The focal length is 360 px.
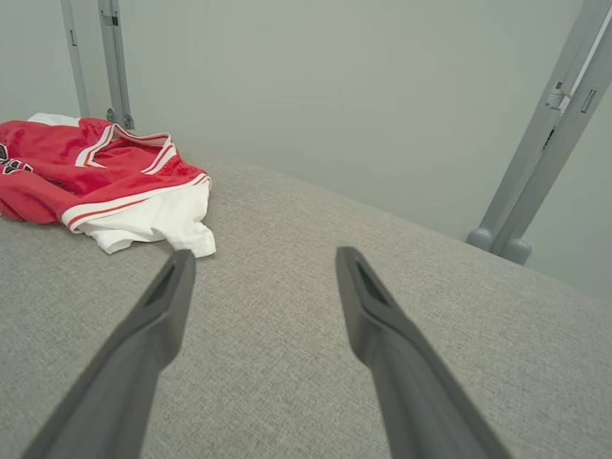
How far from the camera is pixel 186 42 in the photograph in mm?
735

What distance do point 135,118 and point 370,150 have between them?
0.605 metres

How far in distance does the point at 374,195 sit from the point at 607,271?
378 millimetres

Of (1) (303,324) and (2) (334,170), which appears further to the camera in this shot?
(2) (334,170)

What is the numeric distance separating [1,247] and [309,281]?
0.900 feet

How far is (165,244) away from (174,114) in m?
0.623

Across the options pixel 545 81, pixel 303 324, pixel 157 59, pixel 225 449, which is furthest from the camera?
pixel 157 59

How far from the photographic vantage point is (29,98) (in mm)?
684

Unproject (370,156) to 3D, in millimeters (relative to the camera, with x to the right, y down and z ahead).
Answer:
(119, -137, 701)

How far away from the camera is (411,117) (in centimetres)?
64.5

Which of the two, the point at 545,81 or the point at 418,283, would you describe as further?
the point at 545,81

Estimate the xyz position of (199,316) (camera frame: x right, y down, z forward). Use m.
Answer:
(-0.076, 0.063, 0.247)

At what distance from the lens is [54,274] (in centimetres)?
26.2

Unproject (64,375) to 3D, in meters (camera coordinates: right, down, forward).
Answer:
(-0.148, 0.091, 0.198)

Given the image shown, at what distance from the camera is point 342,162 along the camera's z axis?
72.5 cm

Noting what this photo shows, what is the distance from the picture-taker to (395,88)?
2.075ft

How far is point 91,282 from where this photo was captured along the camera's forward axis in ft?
0.853

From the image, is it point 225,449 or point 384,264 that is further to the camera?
point 384,264

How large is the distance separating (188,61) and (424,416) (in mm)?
844

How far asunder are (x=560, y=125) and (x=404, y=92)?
230 mm

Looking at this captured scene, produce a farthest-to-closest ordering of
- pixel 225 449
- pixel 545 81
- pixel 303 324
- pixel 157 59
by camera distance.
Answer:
pixel 157 59
pixel 545 81
pixel 303 324
pixel 225 449

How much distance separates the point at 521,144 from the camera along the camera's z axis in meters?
0.607

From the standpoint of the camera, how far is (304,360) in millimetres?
217
